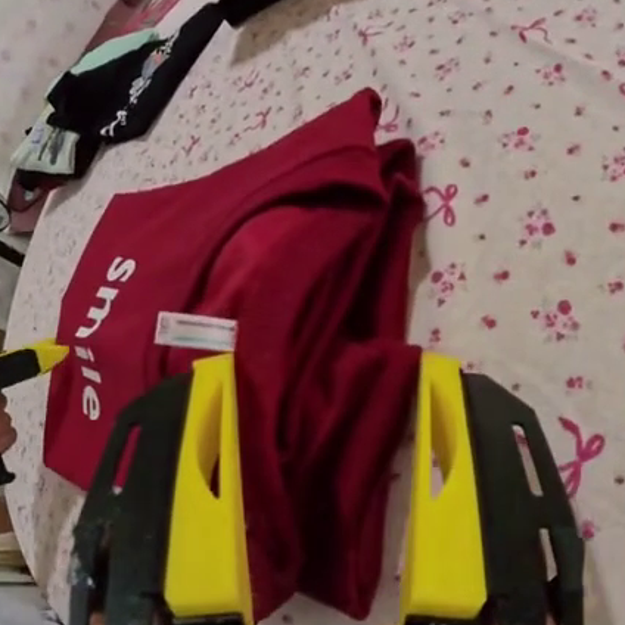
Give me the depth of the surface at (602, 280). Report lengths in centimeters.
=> Approximately 13 cm
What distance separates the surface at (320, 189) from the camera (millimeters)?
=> Approximately 181 mm
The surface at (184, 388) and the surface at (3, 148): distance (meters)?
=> Approximately 2.15 m
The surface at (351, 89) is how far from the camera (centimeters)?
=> Approximately 26 cm
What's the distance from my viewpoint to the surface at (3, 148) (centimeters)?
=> Approximately 153 cm
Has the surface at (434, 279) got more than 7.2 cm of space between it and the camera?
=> Yes
